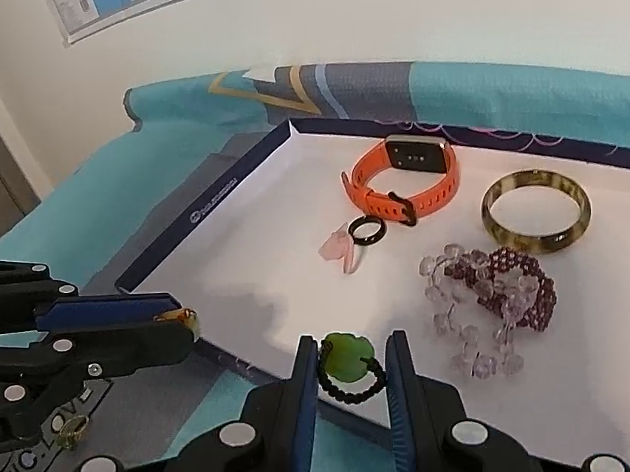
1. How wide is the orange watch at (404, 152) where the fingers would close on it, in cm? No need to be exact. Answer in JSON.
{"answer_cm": 7}
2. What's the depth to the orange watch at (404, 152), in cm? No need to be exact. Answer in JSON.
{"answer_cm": 29}
